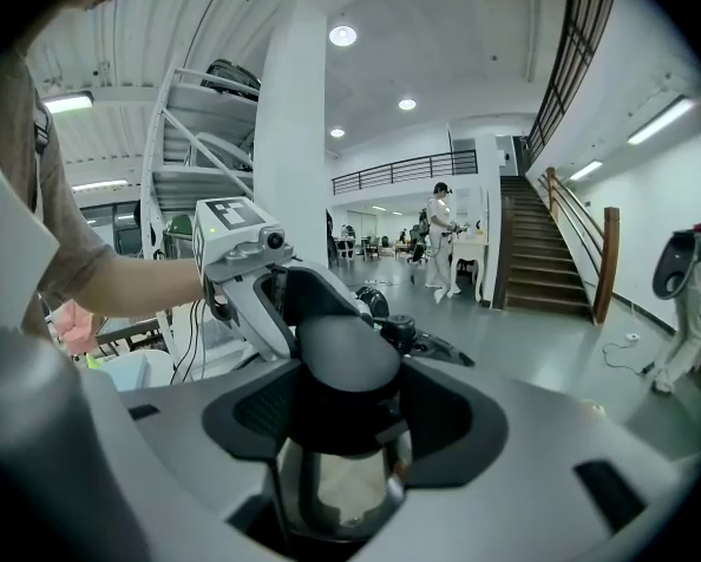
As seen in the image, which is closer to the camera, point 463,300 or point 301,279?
point 301,279

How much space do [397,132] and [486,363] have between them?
743.3 cm

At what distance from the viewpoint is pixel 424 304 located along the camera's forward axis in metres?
2.157

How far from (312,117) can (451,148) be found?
645.3cm

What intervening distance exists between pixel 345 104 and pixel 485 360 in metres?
6.991

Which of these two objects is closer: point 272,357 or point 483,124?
point 272,357

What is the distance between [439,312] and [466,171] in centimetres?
551.1

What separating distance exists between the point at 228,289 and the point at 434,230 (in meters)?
2.668

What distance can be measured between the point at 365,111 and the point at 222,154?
20.941 ft

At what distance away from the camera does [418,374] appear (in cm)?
7.7

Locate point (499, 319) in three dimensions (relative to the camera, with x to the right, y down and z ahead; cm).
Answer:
(159.6, 43.4, 157.0)

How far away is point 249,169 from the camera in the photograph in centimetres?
78.3

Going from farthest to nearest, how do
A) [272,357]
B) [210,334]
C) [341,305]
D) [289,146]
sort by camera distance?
[210,334] > [289,146] > [341,305] > [272,357]

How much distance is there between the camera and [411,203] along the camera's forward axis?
6.013 meters

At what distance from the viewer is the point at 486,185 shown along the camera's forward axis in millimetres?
1741

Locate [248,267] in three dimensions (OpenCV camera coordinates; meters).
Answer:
(-0.098, -0.012, 0.157)

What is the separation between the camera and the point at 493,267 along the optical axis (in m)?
1.721

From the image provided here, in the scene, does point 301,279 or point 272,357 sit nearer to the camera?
point 272,357

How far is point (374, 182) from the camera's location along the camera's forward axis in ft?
20.005

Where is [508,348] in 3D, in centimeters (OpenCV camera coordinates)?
(129.0, 57.8, 114.1)

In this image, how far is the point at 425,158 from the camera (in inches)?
201.61

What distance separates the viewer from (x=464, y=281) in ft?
9.440

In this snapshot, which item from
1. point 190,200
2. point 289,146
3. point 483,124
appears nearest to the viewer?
point 289,146
